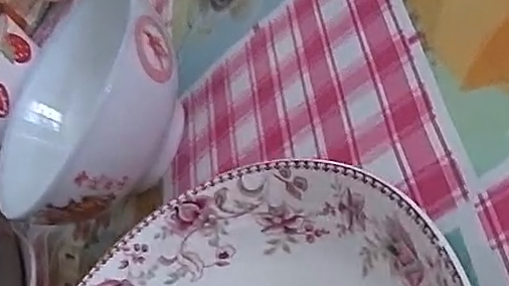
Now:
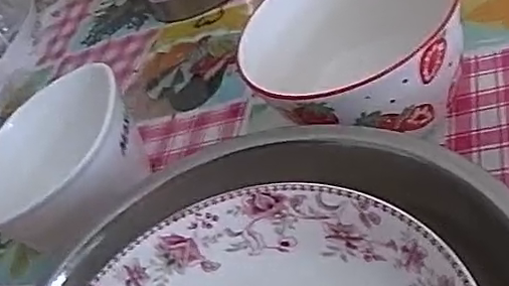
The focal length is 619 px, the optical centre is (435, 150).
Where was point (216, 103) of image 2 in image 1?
out of view
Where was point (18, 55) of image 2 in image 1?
out of view
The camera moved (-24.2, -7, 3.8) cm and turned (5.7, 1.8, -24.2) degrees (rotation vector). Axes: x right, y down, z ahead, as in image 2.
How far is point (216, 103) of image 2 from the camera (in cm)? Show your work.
Match in image 1: out of view, so can't triangulate
Estimated depth ≈ 37.3 cm
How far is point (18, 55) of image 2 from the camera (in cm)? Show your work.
Match in image 1: out of view, so can't triangulate
Estimated depth ≈ 53.9 cm
